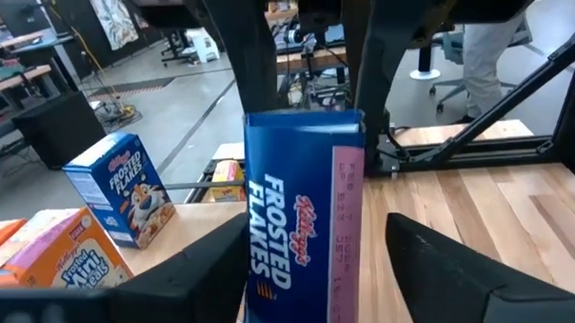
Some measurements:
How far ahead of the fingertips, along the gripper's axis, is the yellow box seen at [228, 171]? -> About 40.2 centimetres, forward only.
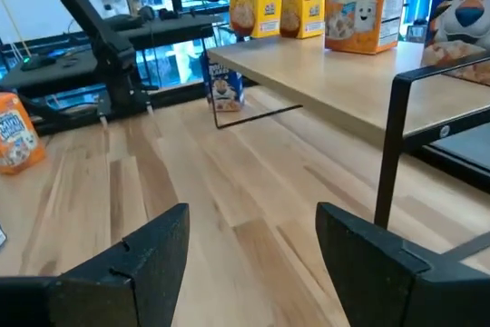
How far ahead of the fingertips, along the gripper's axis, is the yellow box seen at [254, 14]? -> About 36.5 centimetres, forward only.
